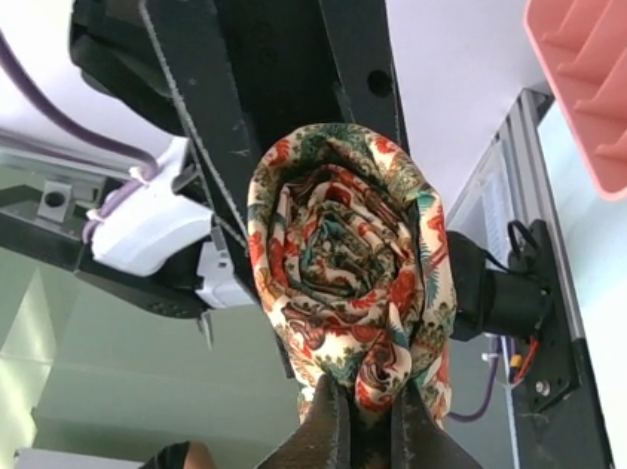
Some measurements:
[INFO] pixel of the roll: x=348, y=260
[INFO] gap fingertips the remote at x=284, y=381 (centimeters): Can't see any remote
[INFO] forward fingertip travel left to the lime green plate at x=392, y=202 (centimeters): No lime green plate visible
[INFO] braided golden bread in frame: No
